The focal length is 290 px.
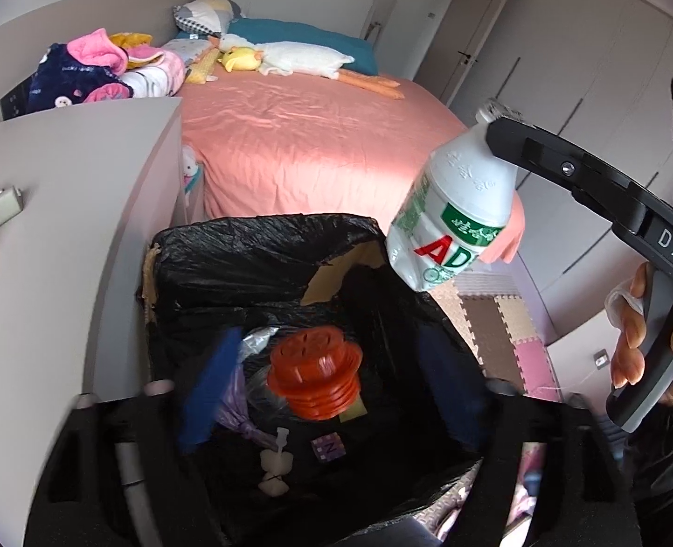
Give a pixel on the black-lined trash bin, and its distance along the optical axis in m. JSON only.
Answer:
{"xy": [256, 263], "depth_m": 0.393}

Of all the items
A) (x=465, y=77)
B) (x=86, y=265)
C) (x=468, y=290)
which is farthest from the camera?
(x=465, y=77)

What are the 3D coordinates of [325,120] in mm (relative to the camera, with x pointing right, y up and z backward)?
(-41, 594, -1013)

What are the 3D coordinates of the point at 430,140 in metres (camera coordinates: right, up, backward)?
(0.446, 0.622, -1.204)

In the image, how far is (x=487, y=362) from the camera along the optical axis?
1182 mm

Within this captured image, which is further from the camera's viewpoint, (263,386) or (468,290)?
(468,290)

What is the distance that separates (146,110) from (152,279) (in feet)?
0.810

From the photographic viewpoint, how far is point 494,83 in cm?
182.4

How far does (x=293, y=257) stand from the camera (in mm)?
413

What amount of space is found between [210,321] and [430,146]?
1.165 meters

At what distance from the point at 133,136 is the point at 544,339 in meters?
2.008

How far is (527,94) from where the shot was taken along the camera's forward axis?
5.022 feet

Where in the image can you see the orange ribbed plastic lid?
[315, 373]

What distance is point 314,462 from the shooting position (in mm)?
369

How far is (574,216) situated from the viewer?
53.45 inches

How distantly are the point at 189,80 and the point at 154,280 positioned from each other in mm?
1123

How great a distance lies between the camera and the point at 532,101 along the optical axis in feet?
4.960

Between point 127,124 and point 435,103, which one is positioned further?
point 435,103

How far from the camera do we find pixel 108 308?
180mm
